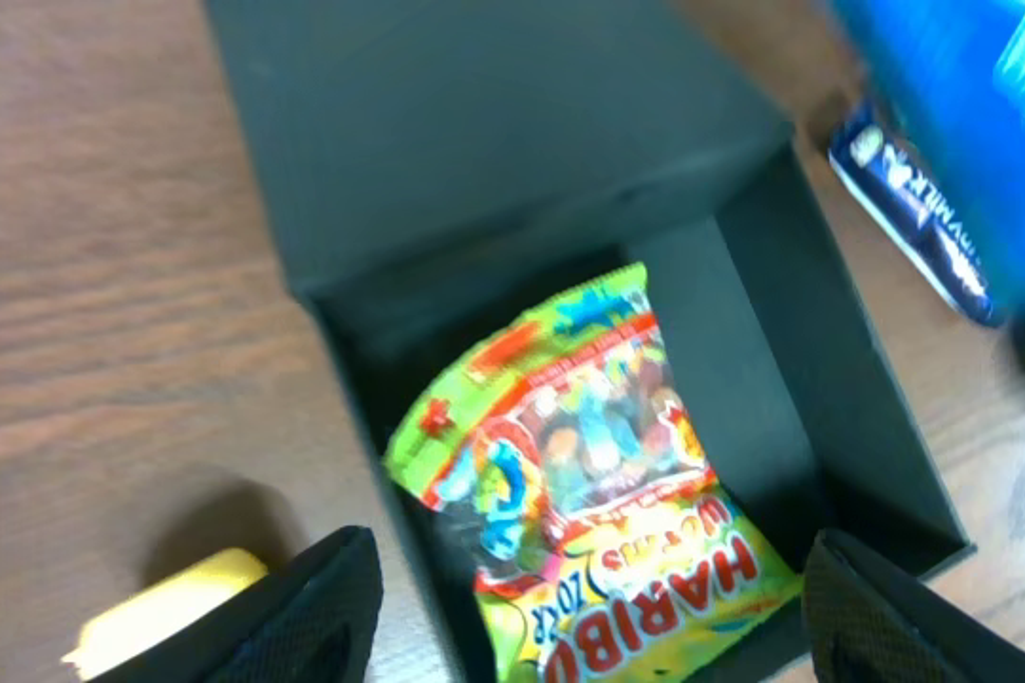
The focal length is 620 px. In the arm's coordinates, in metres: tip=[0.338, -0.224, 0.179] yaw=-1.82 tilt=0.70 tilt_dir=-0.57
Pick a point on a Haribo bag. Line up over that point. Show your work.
Haribo bag: at (547, 452)
Where the gripper would land: (483, 503)
Offset right in the image ≈ 0.026 m
Offset up in the image ≈ 0.021 m
Image right, in the arm's axes = (cos(yaw), sin(yaw)) = (cos(-1.82), sin(-1.82)) = (-0.247, -0.969)
Image up, in the arm's axes = (-sin(yaw), cos(yaw)) = (0.969, -0.247)
Move = offset right × image right + offset up × image up = 0.026 × (-0.247, -0.969) + 0.021 × (0.969, -0.247) = (0.014, -0.030) m
Target = tip + move = (0.338, -0.224) + (0.014, -0.030) = (0.352, -0.254) m
Length of the move = √(0.014² + (-0.030)²) = 0.033 m
Lined up before the move (within 0.02 m)? 0.033 ≥ 0.02, so no
